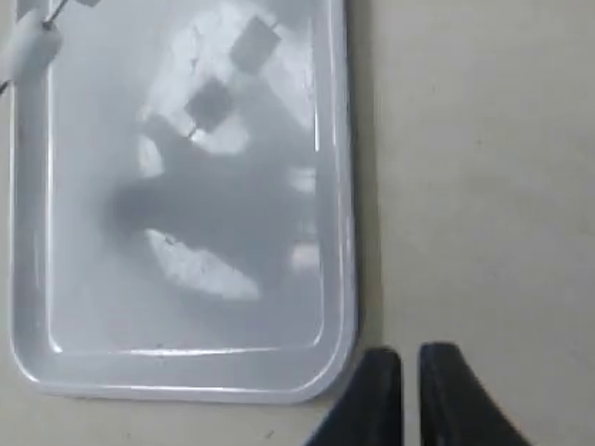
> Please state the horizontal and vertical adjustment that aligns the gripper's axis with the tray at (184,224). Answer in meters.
Left: 0.093 meters, down: 0.038 meters
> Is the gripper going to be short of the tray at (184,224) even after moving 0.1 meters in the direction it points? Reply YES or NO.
YES
